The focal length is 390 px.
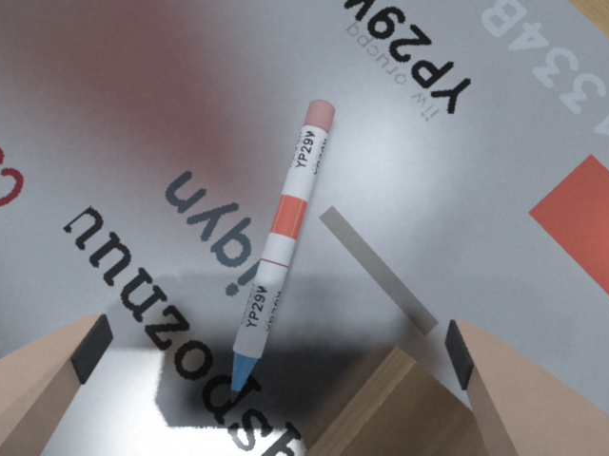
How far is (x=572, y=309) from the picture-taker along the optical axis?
0.458 feet

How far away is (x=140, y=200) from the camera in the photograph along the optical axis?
151 mm

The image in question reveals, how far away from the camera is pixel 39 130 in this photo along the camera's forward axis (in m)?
0.156

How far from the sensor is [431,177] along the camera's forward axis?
0.148 metres

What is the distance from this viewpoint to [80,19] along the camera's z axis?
6.41 inches

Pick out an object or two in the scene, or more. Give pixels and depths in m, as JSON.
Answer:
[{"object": "pen", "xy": [281, 242], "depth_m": 0.136}]

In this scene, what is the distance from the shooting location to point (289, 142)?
0.500 ft

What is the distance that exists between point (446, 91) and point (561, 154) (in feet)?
0.165

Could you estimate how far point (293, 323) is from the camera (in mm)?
142

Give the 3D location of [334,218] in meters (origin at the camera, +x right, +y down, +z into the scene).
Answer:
(0.011, -0.004, 0.147)

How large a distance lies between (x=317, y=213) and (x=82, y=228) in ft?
0.290

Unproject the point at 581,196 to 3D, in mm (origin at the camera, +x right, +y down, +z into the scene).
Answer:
(106, -12, 146)

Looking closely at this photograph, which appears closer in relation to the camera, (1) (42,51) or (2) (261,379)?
(2) (261,379)

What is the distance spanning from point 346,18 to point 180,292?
0.416 feet

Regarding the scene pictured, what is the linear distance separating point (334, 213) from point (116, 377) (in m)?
0.098

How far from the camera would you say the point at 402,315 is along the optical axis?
141 millimetres
